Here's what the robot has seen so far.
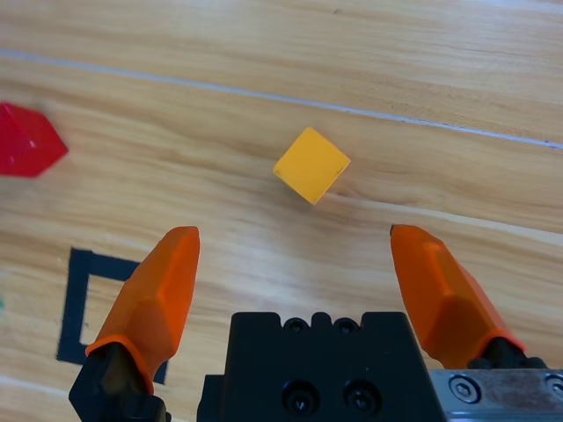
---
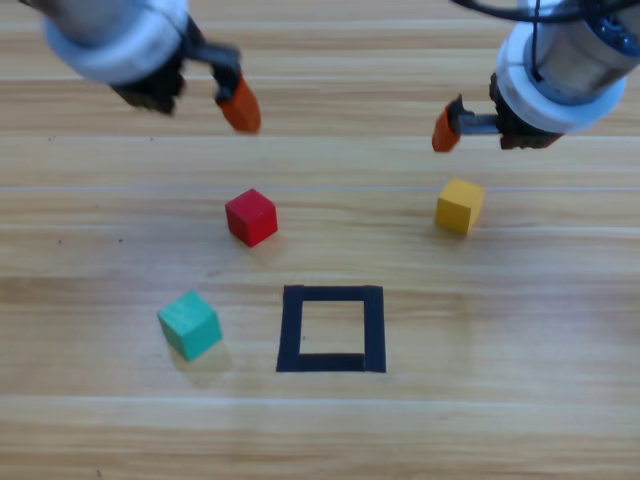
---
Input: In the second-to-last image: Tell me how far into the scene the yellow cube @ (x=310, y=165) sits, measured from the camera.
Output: 9.3 inches or so.
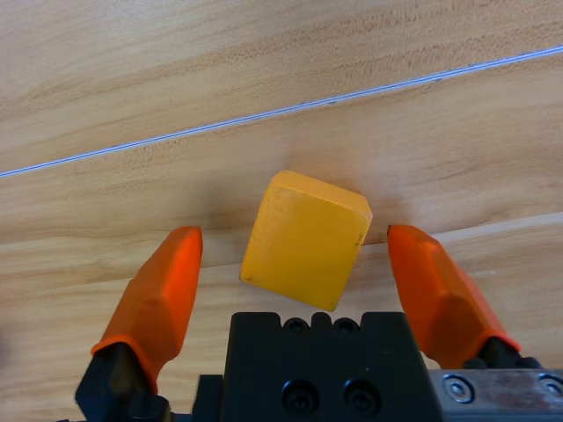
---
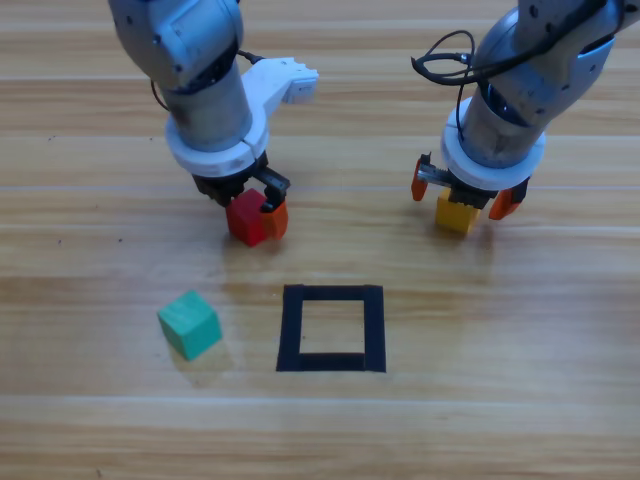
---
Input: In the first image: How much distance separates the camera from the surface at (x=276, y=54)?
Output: 10.6 inches.
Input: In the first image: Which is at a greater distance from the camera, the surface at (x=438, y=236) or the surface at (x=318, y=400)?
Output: The surface at (x=438, y=236) is further away.
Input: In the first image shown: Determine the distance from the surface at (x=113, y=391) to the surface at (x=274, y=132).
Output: Estimated: 8.9 inches.
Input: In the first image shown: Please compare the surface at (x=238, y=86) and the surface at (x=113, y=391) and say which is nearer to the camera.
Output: The closer one is the surface at (x=113, y=391).
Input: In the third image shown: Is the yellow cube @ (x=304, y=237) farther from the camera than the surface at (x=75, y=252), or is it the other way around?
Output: The surface at (x=75, y=252) is further away.
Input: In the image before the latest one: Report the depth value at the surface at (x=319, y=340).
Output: I'd say 3.0 inches.
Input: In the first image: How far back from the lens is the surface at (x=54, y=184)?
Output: 11.6 inches.
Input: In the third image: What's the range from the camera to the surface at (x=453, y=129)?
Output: Its depth is about 5.6 inches.
